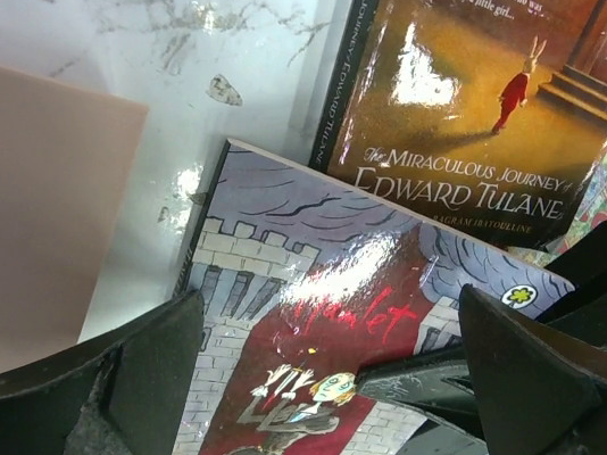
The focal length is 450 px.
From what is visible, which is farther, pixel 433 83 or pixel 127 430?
pixel 433 83

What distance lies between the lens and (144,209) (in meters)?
0.134

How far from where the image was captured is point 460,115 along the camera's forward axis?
0.151m

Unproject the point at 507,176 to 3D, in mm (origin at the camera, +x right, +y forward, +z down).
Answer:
(82, 174, -20)

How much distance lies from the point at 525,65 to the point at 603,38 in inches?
1.33

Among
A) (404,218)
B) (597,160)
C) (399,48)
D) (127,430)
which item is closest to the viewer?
(127,430)

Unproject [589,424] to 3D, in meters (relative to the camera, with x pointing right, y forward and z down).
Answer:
(0.047, 0.068, 0.032)

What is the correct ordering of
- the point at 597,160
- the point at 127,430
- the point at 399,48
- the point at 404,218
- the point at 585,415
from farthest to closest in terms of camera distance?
the point at 597,160 → the point at 404,218 → the point at 399,48 → the point at 127,430 → the point at 585,415

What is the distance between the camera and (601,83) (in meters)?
0.165

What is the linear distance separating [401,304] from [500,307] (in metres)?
0.057

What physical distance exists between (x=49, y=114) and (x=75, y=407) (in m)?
0.058

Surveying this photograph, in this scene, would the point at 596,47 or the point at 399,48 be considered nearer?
the point at 399,48

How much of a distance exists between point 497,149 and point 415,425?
14.2cm

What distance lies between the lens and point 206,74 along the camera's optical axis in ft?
0.400

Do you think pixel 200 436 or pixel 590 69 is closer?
pixel 590 69

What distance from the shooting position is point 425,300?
17.0 cm

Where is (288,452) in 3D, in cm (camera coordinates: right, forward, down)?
(-0.7, 20.9, 10.7)

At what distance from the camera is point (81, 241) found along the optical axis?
0.112 metres

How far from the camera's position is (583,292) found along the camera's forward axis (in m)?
0.164

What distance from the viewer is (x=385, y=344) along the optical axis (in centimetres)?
18.0

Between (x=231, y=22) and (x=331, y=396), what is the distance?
0.495ft

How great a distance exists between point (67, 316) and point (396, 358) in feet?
0.410

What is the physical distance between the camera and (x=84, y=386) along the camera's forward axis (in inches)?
3.22
